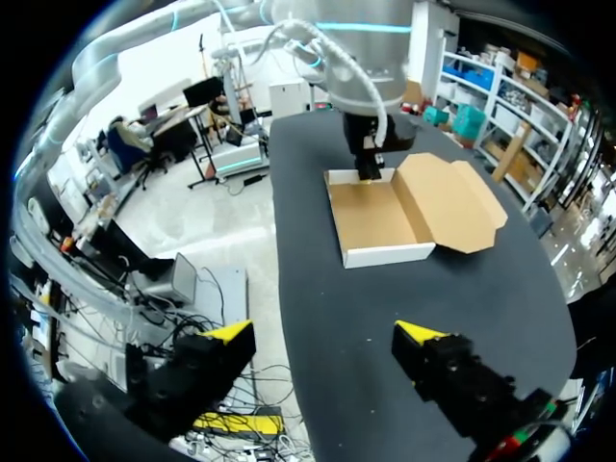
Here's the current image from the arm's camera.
How far is the spot at pixel (199,257) from me, looking through this camera? -> About 3.9 ft.
Which is closer to the camera if you compare the spot at pixel (176,222) and the spot at pixel (340,130)? -> The spot at pixel (340,130) is closest.
If you measured from the camera, would the spot at pixel (235,173) or the spot at pixel (388,86) be closer? -> The spot at pixel (388,86) is closer to the camera.
What's the distance to the spot at pixel (343,290) from the camera position? -> Close to 0.9 ft.
